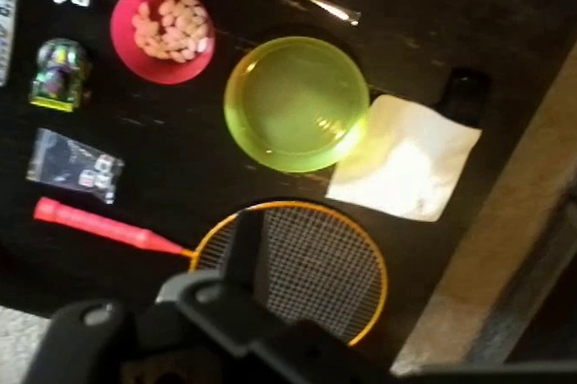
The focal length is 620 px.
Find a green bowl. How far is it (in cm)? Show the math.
Location: (297, 104)
Endpoints: (223, 105), (370, 105)
Size in pixels = 370 - 223 = 147 px
True size ≈ 19.2 cm
Depth = focal length * true size / size in pixels = 620 * 19.2 / 147 = 81.0 cm
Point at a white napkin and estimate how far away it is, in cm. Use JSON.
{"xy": [414, 158], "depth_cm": 85.9}
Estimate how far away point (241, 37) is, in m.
0.786
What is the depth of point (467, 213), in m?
0.898
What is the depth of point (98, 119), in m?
0.832
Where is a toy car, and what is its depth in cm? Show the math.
Location: (60, 74)
Endpoints: (54, 109), (68, 39)
Size in pixels = sqrt((68 - 54)^2 + (109 - 39)^2) = 71 px
True size ≈ 8.9 cm
Depth = focal length * true size / size in pixels = 620 * 8.9 / 71 = 77.7 cm
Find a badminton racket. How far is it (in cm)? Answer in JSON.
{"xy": [316, 264], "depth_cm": 94.3}
